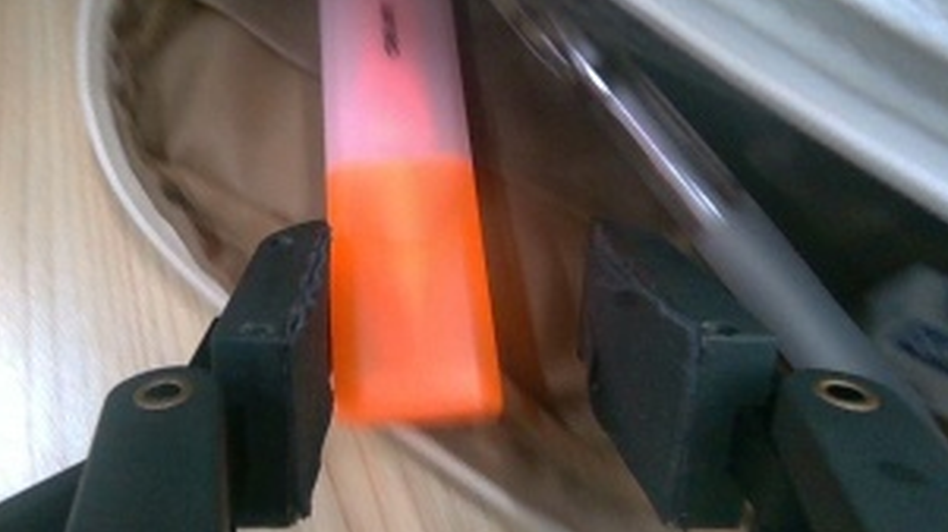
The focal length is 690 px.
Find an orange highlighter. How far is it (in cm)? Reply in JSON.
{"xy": [411, 306], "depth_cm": 9.3}
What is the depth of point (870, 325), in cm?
10.3
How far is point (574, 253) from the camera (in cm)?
12.8
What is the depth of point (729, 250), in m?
0.090
